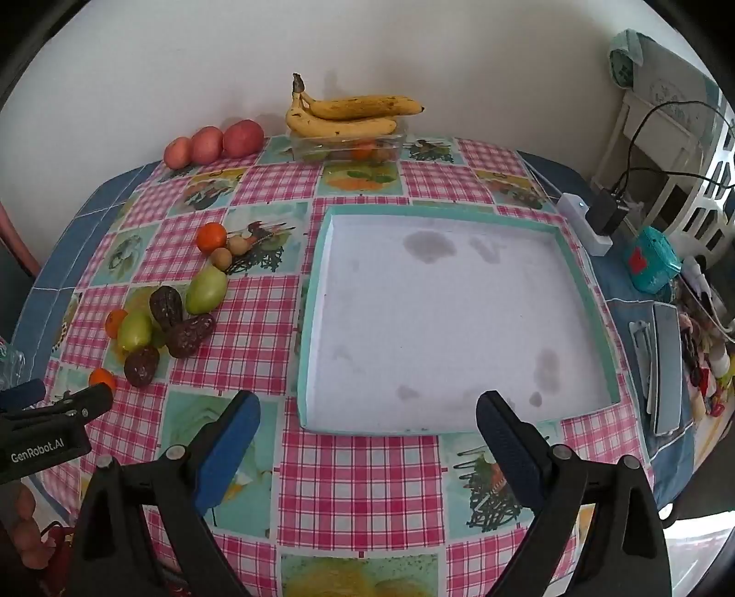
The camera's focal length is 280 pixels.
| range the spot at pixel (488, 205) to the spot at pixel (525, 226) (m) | 0.065 |
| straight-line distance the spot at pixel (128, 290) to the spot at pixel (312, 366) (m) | 0.280 |
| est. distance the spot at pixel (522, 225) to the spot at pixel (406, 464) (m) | 0.295 |
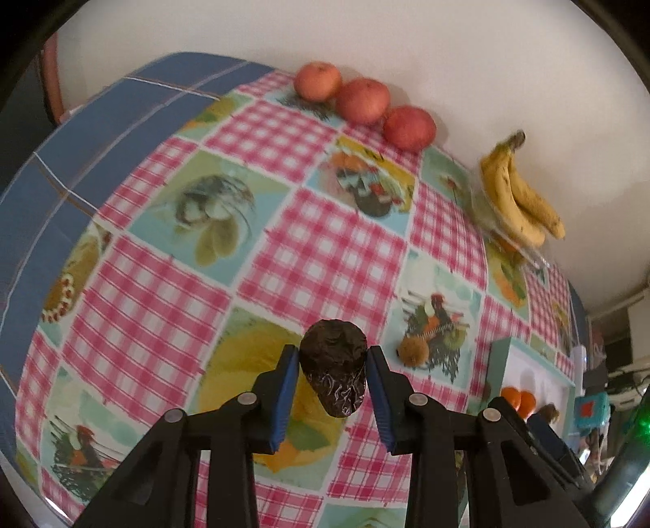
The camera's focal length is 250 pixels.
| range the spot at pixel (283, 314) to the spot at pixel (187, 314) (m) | 0.073 |
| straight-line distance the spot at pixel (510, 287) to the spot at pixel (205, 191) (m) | 0.394 |
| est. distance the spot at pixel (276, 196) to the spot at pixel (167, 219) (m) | 0.102 |
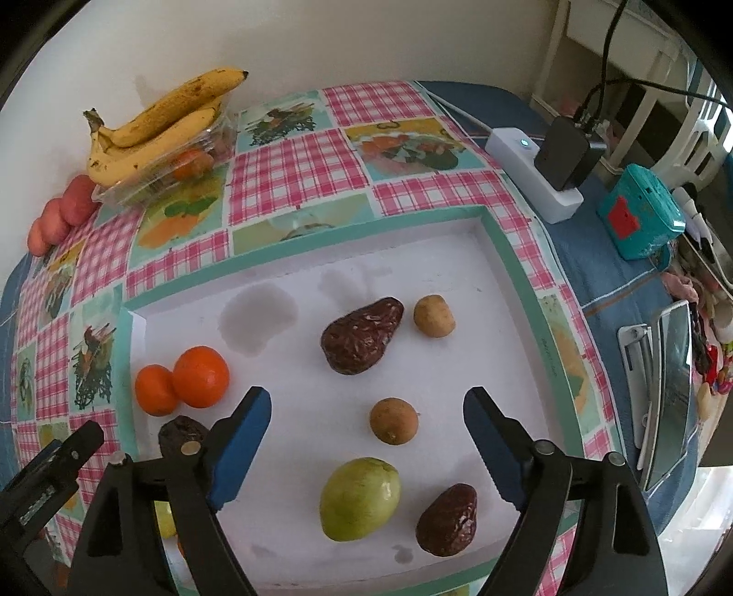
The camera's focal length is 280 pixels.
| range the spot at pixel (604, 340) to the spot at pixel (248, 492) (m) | 0.291 |
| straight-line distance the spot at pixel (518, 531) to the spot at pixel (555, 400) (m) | 0.136 |
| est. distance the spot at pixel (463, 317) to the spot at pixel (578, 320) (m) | 0.107 |
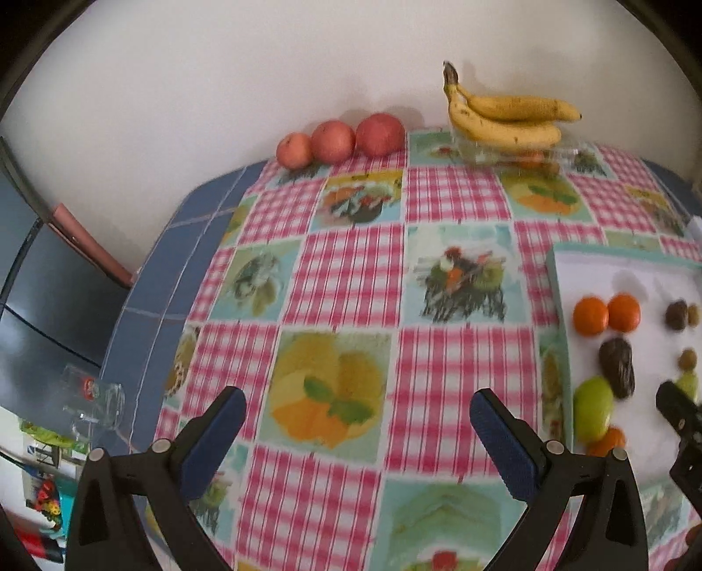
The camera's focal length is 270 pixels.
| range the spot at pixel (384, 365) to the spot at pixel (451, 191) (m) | 0.222 |
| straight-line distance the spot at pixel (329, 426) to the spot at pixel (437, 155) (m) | 0.385 |
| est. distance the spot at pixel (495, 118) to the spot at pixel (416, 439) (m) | 0.388 |
